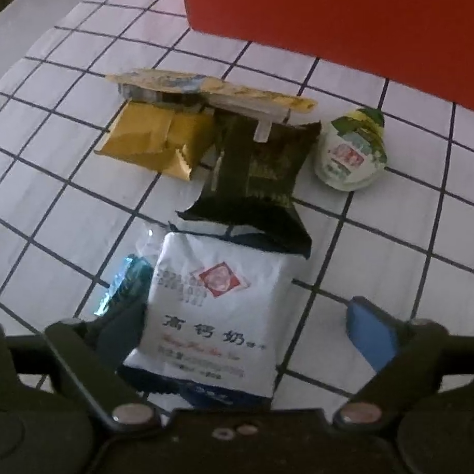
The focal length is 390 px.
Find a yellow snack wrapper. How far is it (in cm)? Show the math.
Pixel: (168, 141)
Edge pixels: (147, 168), (166, 108)
Size in pixels = √((166 − 147)² + (168 − 108)²) = 63 px
True size ≈ 3.2 cm
Distance from the camera = focal length × true size / size in pixels = 390 × 3.2 / 63 = 19.8 cm
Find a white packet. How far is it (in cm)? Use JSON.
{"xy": [218, 314], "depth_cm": 14.6}
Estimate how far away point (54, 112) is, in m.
0.22
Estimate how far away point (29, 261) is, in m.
0.18
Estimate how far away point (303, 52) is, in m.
0.24
